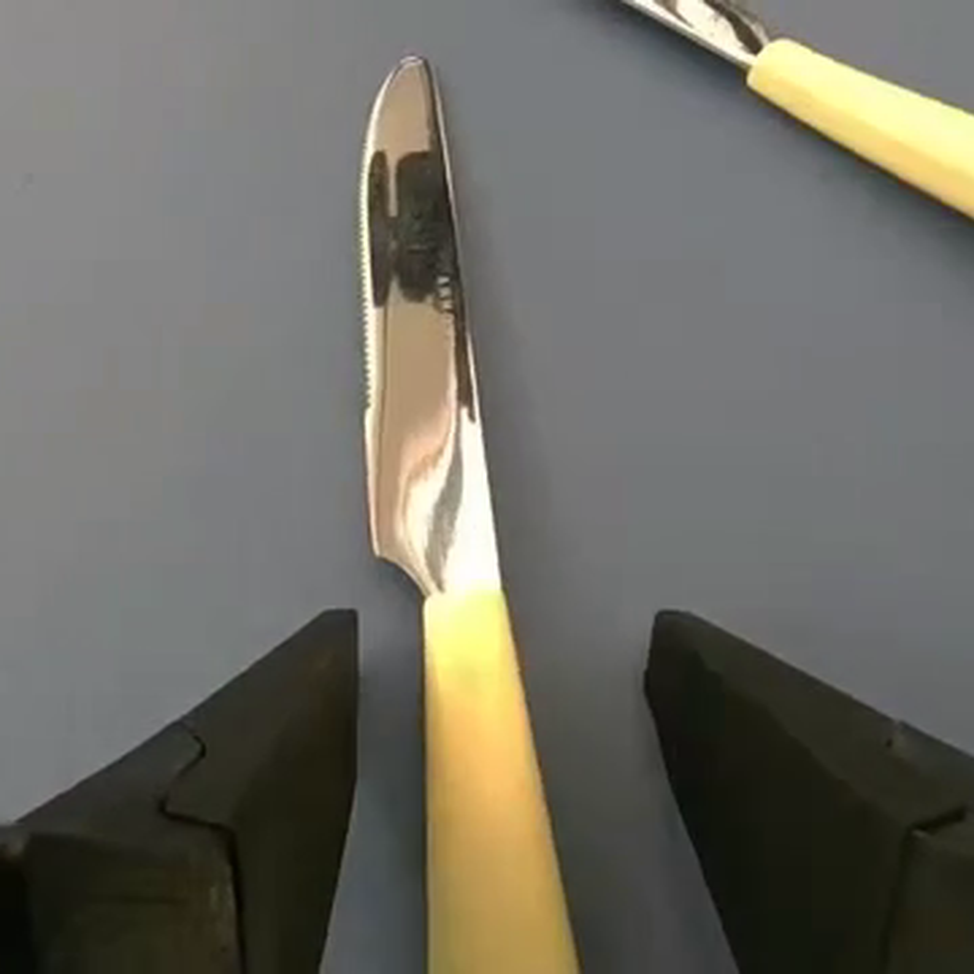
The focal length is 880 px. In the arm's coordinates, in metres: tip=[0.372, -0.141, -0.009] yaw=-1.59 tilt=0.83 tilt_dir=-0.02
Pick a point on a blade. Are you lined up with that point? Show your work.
Blade: pixel (431, 512)
Going straight down, the gripper lands at: (511, 647)
Error right in the image ≈ -0.009 m
Error up in the image ≈ 0.014 m
Image right, in the arm's axes = (cos(yaw), sin(yaw)) = (cos(-1.59), sin(-1.59)) = (-0.019, -1.000)
Image up, in the arm's axes = (-sin(yaw), cos(yaw)) = (1.000, -0.019)
Move = error right × image right + error up × image up = -0.009 × (-0.019, -1.000) + 0.014 × (1.000, -0.019) = (0.014, 0.009) m
Goal = tip + move = (0.372, -0.141) + (0.014, 0.009) = (0.386, -0.132) m
Length of the move = √(0.014² + 0.009²) = 0.017 m
Lined up (within 0.02 m)? 0.017 < 0.02, so yes
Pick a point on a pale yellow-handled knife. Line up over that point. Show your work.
Pale yellow-handled knife: pixel (496, 902)
Going straight down, the gripper lands at: (511, 647)
Error right in the image ≈ -0.003 m
Error up in the image ≈ -0.029 m
Image right, in the arm's axes = (cos(yaw), sin(yaw)) = (cos(-1.59), sin(-1.59)) = (-0.019, -1.000)
Image up, in the arm's axes = (-sin(yaw), cos(yaw)) = (1.000, -0.019)
Move = error right × image right + error up × image up = -0.003 × (-0.019, -1.000) + (-0.029) × (1.000, -0.019) = (-0.029, 0.004) m
Goal = tip + move = (0.372, -0.141) + (-0.029, 0.004) = (0.343, -0.137) m
Length of the move = √((-0.029)² + 0.004²) = 0.029 m
Already lined up (within 0.02 m)? 0.029 ≥ 0.02, so no
